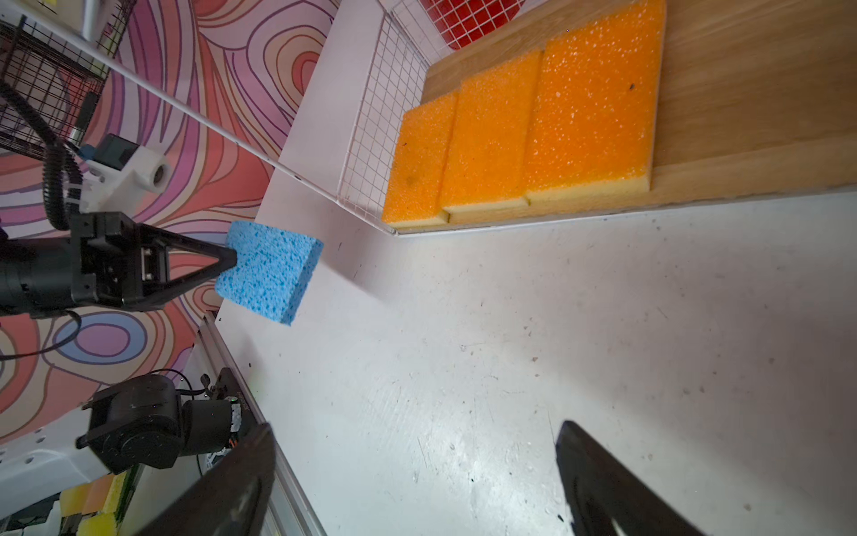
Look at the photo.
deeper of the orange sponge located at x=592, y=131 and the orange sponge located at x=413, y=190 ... orange sponge located at x=413, y=190
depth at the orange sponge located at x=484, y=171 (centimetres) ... 22.9
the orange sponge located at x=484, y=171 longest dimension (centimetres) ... 11.7
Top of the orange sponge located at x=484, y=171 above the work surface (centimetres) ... 3.4
